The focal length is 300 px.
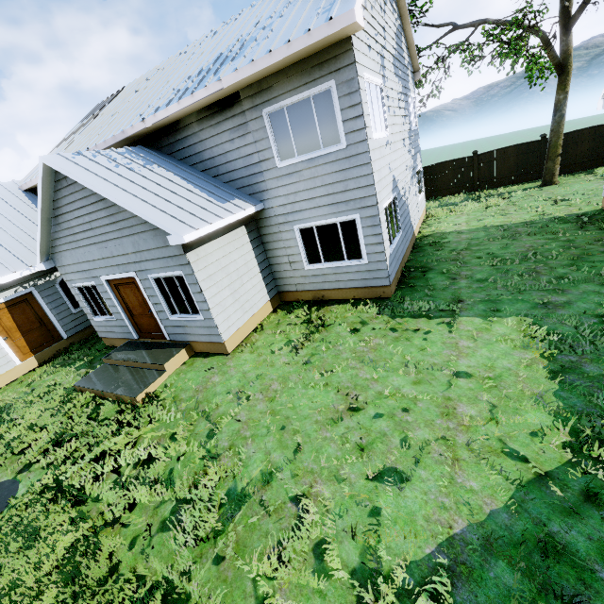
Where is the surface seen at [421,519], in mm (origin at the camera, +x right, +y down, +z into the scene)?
(1418, 2584, 3588)

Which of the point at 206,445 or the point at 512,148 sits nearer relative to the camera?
the point at 206,445

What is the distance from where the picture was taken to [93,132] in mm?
11164

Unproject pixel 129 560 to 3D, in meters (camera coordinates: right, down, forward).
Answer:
(-2.47, 3.70, 4.33)

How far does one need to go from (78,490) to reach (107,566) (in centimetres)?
196

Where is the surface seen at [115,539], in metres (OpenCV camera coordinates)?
(-2.89, 3.67, 4.68)

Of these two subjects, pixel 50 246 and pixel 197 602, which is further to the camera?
pixel 50 246

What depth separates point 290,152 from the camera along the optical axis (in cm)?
797

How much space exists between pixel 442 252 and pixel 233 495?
9.94m

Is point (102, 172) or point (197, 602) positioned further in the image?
point (102, 172)

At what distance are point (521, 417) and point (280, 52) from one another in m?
8.11

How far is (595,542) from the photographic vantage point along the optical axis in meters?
3.02

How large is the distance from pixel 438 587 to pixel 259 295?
7609 mm

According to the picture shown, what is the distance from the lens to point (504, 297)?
727cm

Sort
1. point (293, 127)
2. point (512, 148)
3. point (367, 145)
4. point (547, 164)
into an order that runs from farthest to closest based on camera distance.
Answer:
point (512, 148)
point (547, 164)
point (293, 127)
point (367, 145)

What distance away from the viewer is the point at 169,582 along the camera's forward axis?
3918 mm

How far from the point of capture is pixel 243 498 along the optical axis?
14.6 feet

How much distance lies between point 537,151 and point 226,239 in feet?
58.4

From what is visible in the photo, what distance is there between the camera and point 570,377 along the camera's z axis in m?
4.75

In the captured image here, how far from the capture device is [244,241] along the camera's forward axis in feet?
29.3

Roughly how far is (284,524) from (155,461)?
3094 millimetres

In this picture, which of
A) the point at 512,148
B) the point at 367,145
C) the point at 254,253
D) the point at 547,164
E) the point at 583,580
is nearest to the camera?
the point at 583,580

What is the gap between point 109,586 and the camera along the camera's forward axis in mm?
4098
